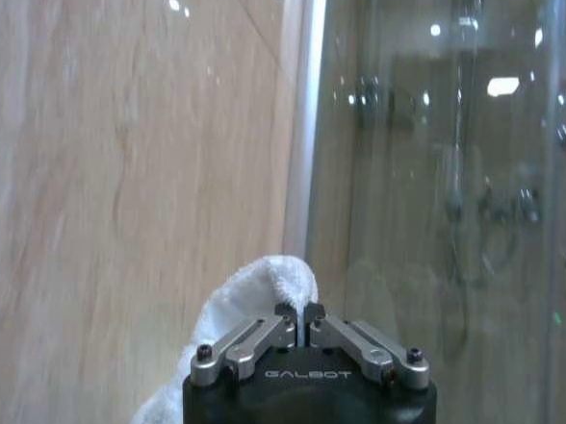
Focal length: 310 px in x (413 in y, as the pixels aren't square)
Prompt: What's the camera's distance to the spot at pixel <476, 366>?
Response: Roughly 0.457 m from the viewpoint.

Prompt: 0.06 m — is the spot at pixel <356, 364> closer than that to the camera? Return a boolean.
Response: False

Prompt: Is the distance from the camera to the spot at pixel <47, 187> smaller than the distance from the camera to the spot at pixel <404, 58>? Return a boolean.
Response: True

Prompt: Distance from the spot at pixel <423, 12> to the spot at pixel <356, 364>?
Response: I'd say 0.550 m.

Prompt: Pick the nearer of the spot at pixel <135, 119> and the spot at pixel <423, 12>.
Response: the spot at pixel <135, 119>

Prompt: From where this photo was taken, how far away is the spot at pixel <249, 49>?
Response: Maybe 0.365 m.

